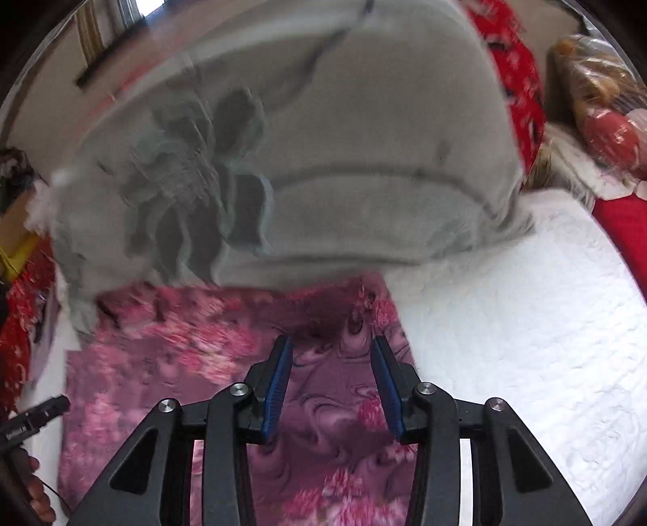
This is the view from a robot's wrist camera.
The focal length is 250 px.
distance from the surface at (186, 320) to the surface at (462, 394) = 200 mm
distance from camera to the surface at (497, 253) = 187 mm
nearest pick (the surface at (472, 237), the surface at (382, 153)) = The surface at (382, 153)
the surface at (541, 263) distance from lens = 165 mm
